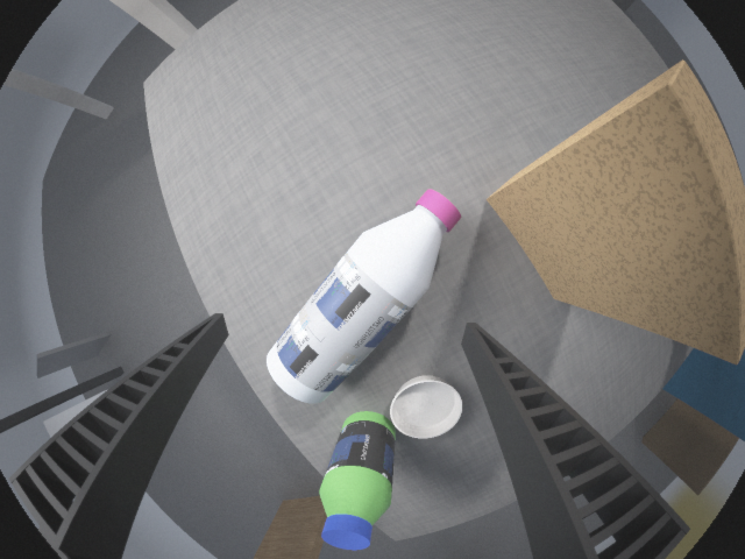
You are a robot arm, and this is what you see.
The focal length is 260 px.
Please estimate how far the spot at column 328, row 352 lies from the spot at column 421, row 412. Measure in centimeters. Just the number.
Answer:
11.6
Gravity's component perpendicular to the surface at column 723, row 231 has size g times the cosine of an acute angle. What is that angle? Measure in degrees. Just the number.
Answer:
89
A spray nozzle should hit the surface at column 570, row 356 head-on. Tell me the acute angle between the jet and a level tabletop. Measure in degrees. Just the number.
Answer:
90
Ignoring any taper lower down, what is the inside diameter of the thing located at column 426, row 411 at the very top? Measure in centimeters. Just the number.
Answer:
5.9
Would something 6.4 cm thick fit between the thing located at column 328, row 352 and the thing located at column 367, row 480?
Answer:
no
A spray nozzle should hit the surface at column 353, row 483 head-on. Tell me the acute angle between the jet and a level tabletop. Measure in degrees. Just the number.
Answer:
26
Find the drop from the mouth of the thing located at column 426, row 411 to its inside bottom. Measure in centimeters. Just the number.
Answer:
1.3
